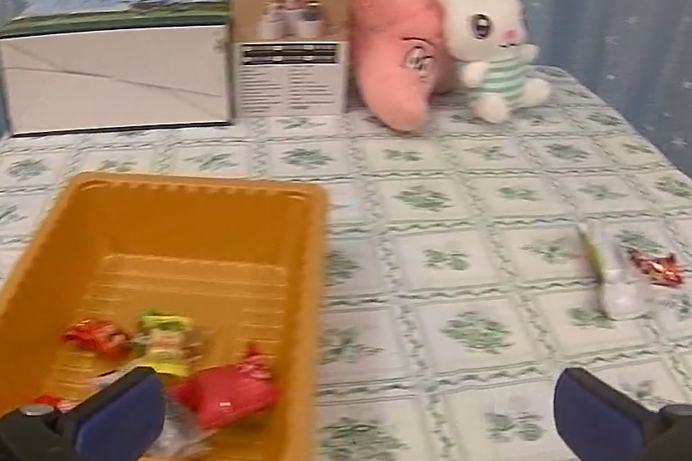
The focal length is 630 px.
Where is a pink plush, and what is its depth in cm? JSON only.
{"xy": [402, 63], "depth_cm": 71.0}
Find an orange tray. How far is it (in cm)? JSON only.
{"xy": [212, 250], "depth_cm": 49.8}
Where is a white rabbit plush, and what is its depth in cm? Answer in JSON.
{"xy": [486, 28], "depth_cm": 68.9}
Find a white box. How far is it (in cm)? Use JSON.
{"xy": [101, 58], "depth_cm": 62.6}
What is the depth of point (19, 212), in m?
0.530
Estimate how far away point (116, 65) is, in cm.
63.3
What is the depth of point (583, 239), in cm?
53.8
